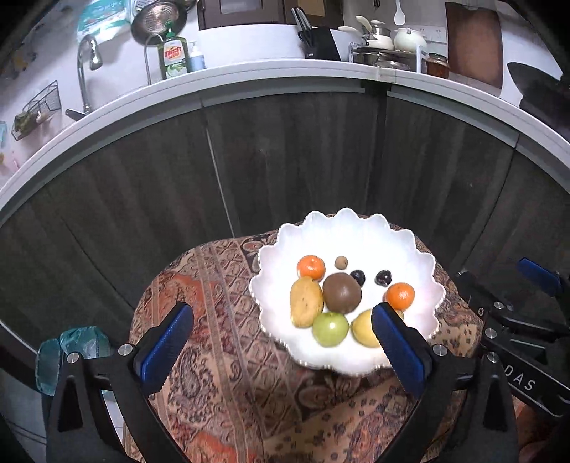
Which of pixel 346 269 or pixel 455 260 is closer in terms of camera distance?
pixel 346 269

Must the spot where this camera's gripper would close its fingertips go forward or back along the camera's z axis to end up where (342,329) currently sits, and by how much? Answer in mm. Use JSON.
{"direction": "forward", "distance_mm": 123}

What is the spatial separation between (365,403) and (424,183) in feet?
1.569

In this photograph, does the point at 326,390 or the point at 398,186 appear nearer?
the point at 326,390

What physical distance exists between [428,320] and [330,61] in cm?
51.3

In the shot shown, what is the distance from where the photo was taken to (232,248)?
1.416 ft

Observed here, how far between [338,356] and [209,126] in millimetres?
450

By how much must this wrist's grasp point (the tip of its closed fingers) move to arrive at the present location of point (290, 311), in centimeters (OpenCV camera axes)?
(1.2, 6.7, 17.8)

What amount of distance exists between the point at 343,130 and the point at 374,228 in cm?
28.9

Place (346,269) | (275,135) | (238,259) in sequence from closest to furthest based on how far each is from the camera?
1. (346,269)
2. (238,259)
3. (275,135)

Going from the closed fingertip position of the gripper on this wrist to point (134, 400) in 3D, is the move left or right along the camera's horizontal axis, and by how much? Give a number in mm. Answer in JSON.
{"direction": "left", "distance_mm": 44}

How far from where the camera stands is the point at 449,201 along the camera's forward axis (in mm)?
385

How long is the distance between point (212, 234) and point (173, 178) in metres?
0.180

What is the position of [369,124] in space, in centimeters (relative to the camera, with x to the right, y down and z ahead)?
(23.9, -32.3, 50.8)

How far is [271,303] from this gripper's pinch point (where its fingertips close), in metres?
0.178

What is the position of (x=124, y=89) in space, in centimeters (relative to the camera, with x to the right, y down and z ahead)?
(-62.7, -60.3, 53.2)

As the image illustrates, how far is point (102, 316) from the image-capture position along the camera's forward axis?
0.518 metres

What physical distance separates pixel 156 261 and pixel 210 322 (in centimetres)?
29.7

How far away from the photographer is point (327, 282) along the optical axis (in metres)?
0.303

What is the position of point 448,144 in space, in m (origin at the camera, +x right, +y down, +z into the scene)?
(0.349, -0.206, 0.329)

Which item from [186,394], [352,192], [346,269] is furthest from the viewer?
[352,192]

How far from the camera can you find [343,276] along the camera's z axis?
11.84 inches

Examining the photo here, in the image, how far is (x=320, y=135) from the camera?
0.480m

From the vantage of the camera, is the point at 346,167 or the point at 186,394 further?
the point at 346,167

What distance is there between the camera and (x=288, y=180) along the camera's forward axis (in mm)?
525

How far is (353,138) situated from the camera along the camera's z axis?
0.519 m

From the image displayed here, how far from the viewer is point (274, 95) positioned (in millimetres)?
376
